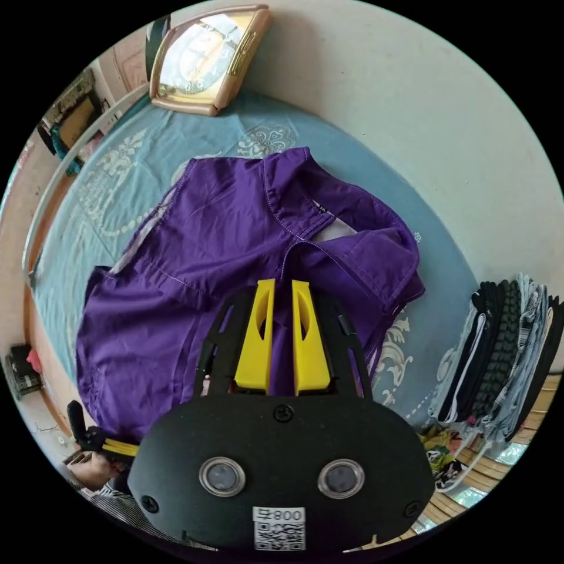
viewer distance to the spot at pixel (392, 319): 0.29 m
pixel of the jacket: (194, 258)
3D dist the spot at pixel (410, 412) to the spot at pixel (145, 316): 0.68 m
